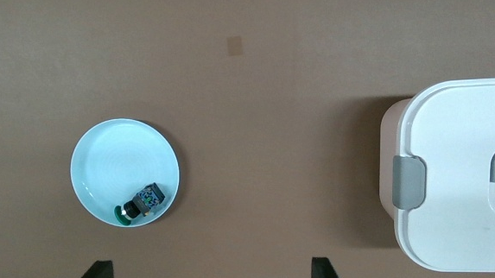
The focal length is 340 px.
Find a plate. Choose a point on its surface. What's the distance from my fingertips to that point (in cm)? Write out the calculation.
Where the fingertips would meet: at (214, 264), depth ≈ 16.4 cm
Plate: at (123, 155), depth ≈ 57.0 cm
Forward = object depth − fingertip depth = 57.0 − 16.4 = 40.6 cm
Right of the fingertips ≈ -18.2 cm
Down from the fingertips ≈ -3.3 cm
Distance = √(forward² + right² + down²) = √(40.6² + (-18.2)² + (-3.3)²) = 44.6 cm
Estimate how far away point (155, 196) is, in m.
0.551
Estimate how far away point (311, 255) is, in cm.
57.7
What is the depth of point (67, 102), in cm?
56.7
